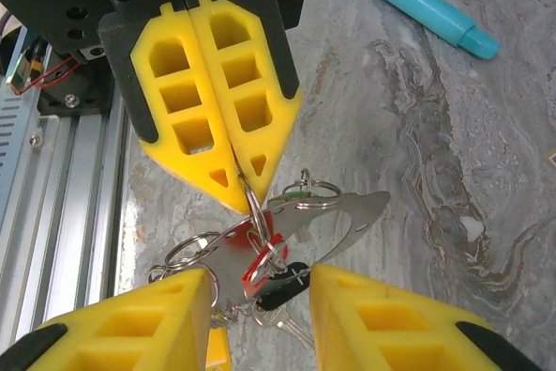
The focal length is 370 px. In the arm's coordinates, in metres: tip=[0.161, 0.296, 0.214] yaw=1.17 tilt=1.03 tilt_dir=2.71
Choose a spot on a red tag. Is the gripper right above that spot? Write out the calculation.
Red tag: at (272, 251)
Going straight down, the gripper lands at: (251, 350)
Error right in the image ≈ 0.005 m
Error up in the image ≈ 0.015 m
Image right, in the arm's axes = (cos(yaw), sin(yaw)) = (cos(1.17), sin(1.17)) = (0.390, 0.921)
Image up, in the arm's axes = (-sin(yaw), cos(yaw)) = (-0.921, 0.390)
Move = error right × image right + error up × image up = 0.005 × (0.390, 0.921) + 0.015 × (-0.921, 0.390) = (-0.012, 0.010) m
Target = tip + move = (0.161, 0.296) + (-0.012, 0.010) = (0.149, 0.306) m
Distance to move = √((-0.012)² + 0.010²) = 0.016 m
Lined up (within 0.02 m)? 0.016 < 0.02, so yes
